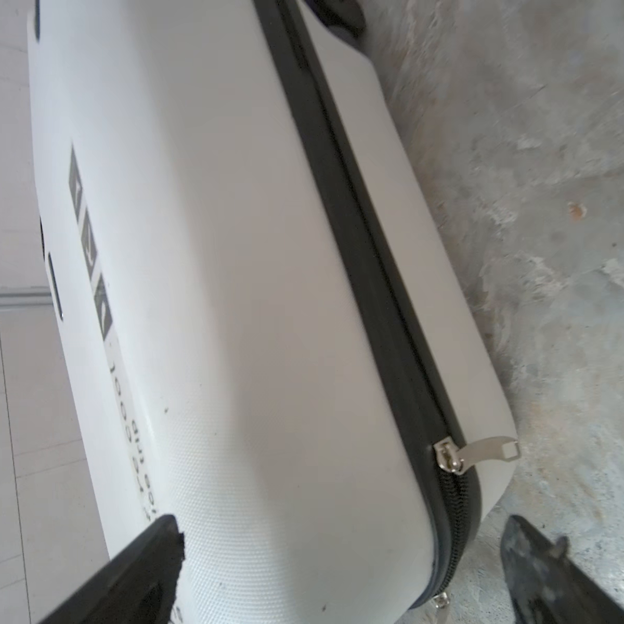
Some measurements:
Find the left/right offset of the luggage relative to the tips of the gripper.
Maybe 1.4 cm left.
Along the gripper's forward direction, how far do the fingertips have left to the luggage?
About 4.3 cm along the axis.
